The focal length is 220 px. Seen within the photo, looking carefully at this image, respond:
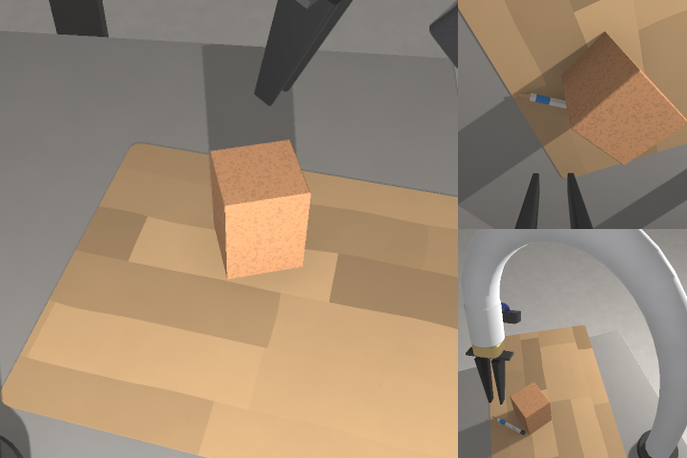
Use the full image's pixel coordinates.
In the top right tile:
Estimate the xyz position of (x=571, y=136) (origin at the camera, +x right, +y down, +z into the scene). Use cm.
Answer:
(-0.2, 3.0, 29.3)

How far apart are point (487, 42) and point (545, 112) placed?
10.2cm

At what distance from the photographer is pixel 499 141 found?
0.28 metres

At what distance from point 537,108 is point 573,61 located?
70mm

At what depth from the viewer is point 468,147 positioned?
11.17 inches

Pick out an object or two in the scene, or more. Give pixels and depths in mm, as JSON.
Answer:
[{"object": "pencil", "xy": [543, 99], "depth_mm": 243}, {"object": "box", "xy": [617, 102], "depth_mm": 155}]

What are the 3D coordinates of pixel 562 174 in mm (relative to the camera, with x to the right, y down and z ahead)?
(-16, 93, 337)

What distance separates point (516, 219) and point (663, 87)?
13.41 inches

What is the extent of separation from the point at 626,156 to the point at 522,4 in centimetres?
16.3

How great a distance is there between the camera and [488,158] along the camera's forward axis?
30.0cm

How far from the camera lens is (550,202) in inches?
14.92

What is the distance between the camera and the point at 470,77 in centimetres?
22.7

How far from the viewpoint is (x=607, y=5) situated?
20.4cm

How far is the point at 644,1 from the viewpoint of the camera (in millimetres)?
207

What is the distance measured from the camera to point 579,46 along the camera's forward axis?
0.731 feet
